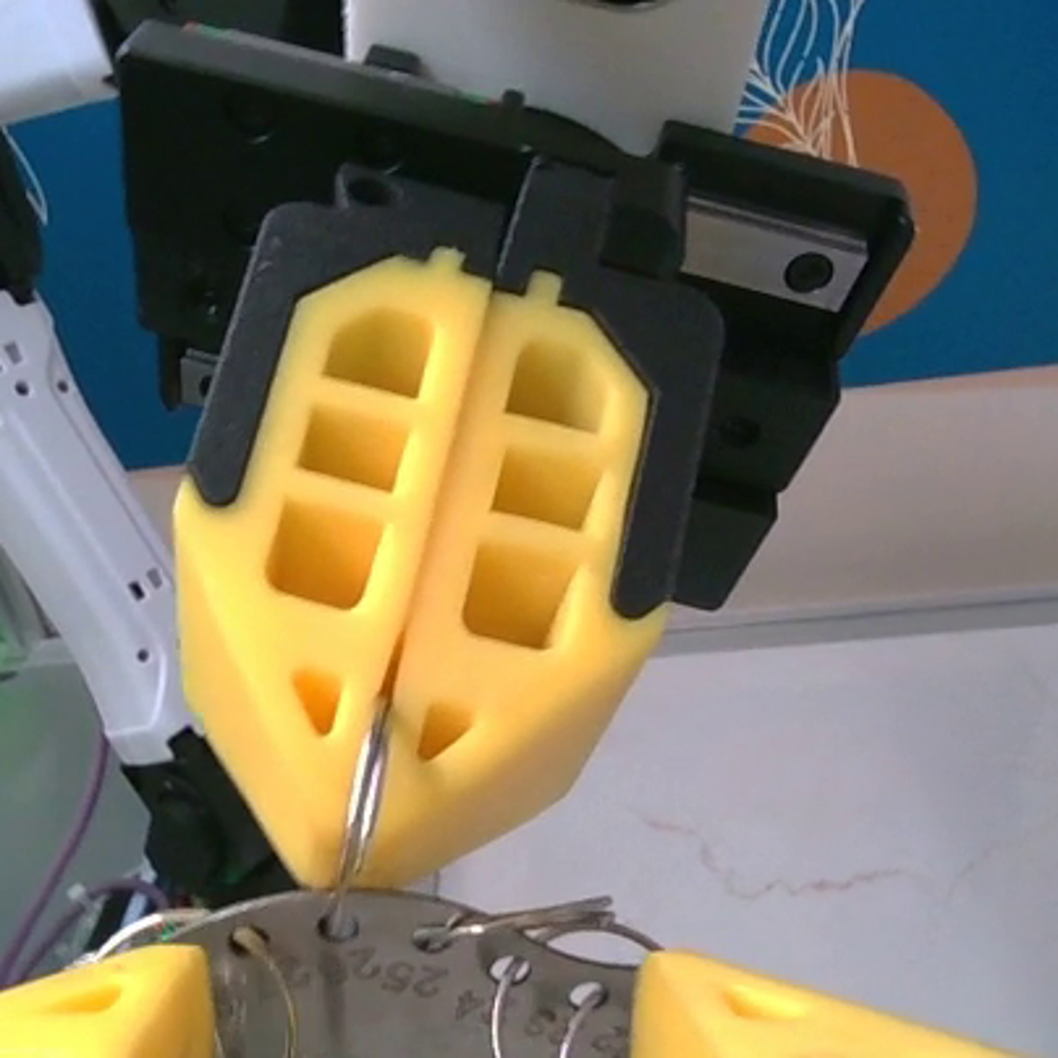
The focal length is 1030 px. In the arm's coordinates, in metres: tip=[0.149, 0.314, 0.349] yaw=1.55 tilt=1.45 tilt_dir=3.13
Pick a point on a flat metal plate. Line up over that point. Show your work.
Flat metal plate: at (415, 1048)
Spot straight below the gripper: (434, 1047)
Gap right in the picture ≈ -0.002 m
Gap up in the picture ≈ 0.001 m
Picture right, in the arm's axes = (cos(yaw), sin(yaw)) = (cos(1.55), sin(1.55)) = (0.021, 1.000)
Picture up, in the arm's axes = (-sin(yaw), cos(yaw)) = (-1.000, 0.021)
Move = gap right × picture right + gap up × picture up = -0.002 × (0.021, 1.000) + 0.001 × (-1.000, 0.021) = (-0.001, -0.002) m
Goal = tip + move = (0.149, 0.314) + (-0.001, -0.002) = (0.148, 0.312) m
Length of the move = √((-0.001)² + (-0.002)²) = 0.002 m
Lined up before moving (within 0.02 m)? 0.002 < 0.02, so yes
